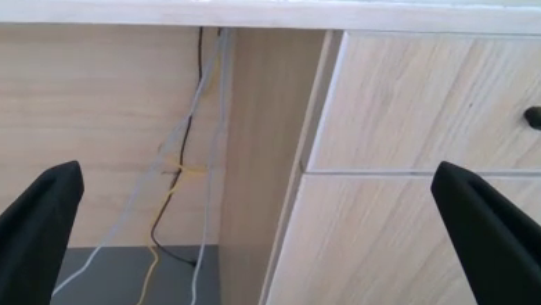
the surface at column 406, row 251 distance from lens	18.8 inches
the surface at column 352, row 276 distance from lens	19.8 inches
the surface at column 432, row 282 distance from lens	21.0 inches
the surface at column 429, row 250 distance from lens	18.9 inches
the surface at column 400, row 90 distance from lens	12.8 inches
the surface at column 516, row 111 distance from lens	14.0 inches
